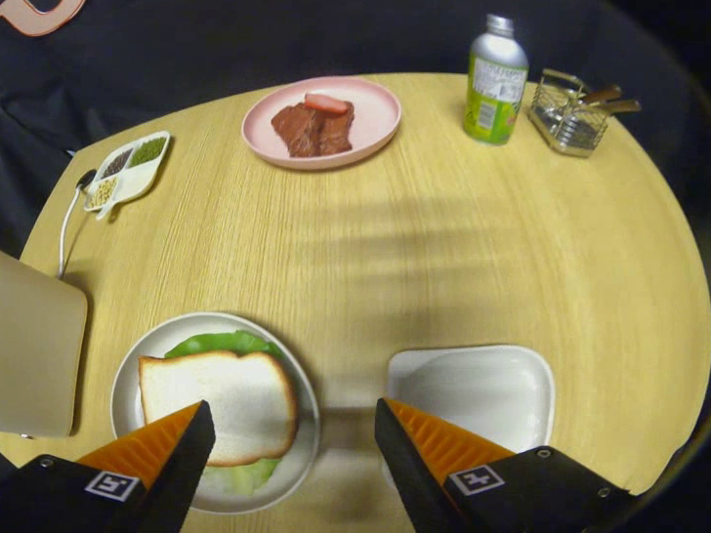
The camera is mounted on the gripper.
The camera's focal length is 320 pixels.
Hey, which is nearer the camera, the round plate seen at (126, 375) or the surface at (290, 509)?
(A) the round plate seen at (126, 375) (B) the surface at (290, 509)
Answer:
(B)
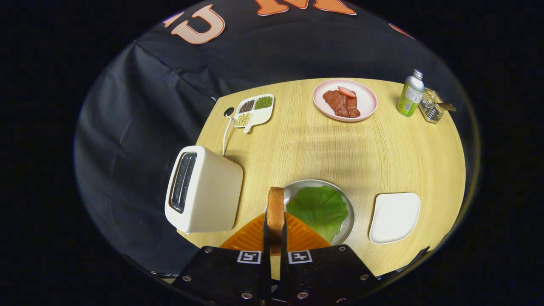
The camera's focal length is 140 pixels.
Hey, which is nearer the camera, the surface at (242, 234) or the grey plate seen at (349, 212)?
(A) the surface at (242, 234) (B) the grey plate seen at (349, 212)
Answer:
(A)
